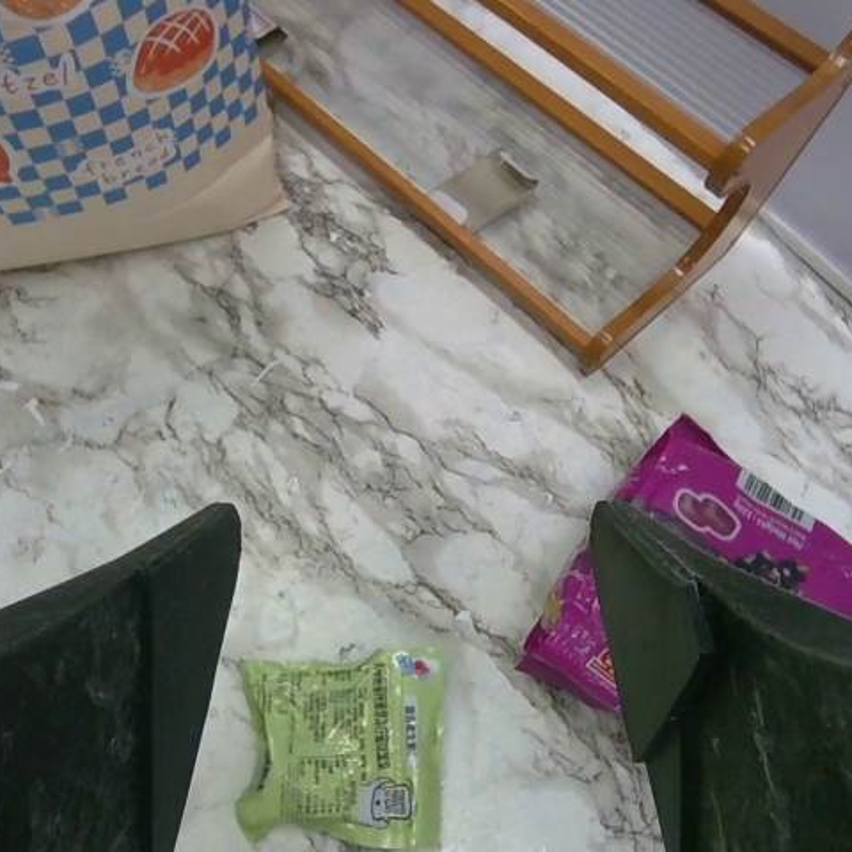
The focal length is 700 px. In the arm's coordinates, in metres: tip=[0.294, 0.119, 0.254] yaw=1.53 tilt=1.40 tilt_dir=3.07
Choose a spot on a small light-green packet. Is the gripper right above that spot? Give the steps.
Small light-green packet: at (350, 755)
Where the gripper would land: (358, 694)
Gap right in the image ≈ -0.002 m
Gap up in the image ≈ -0.028 m
Image right, in the arm's axes = (cos(yaw), sin(yaw)) = (cos(1.53), sin(1.53)) = (0.041, 0.999)
Image up, in the arm's axes = (-sin(yaw), cos(yaw)) = (-0.999, 0.041)
Move = gap right × image right + gap up × image up = -0.002 × (0.041, 0.999) + (-0.028) × (-0.999, 0.041) = (0.028, -0.003) m
New position = tip + move = (0.294, 0.119) + (0.028, -0.003) = (0.322, 0.116) m
Distance to move = √(0.028² + (-0.003)²) = 0.028 m
Lined up (within 0.02 m)? 0.028 ≥ 0.02, so no
